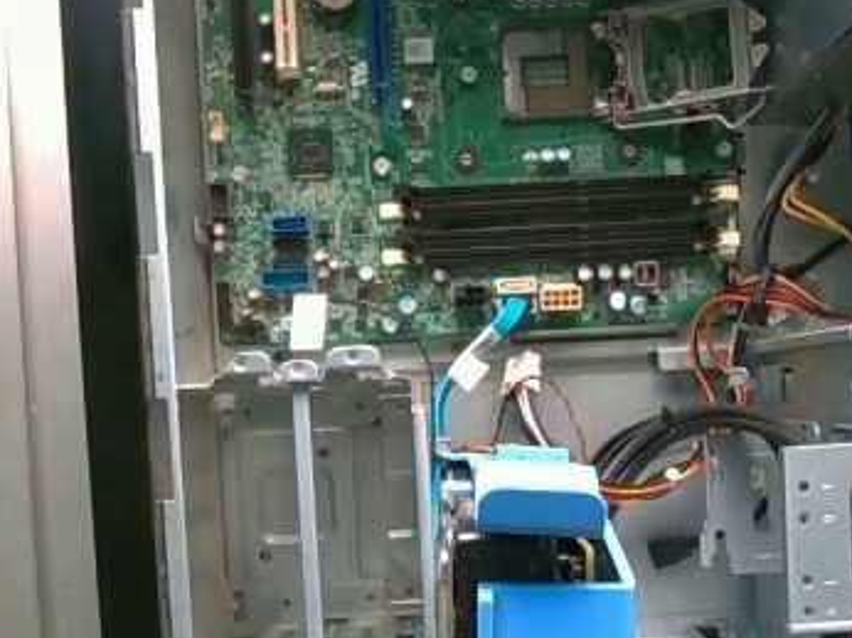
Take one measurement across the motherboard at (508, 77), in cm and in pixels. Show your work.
Real span ≈ 24.6 cm
Opposite edges: (204, 89), (753, 68)
Apparent span = √((753 − 204)² + (89 − 68)²) = 549 px
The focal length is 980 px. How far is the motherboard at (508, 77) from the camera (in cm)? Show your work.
Distance from the camera = focal length × real span / apparent span = 980 × 24.6 / 549 = 43.9 cm
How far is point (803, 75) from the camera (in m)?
0.388
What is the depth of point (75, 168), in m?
0.293
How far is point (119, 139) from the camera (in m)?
0.292
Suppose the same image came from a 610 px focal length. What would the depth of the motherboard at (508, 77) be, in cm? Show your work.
Distance from the camera = focal length × real span / apparent span = 610 × 24.6 / 549 = 27.3 cm
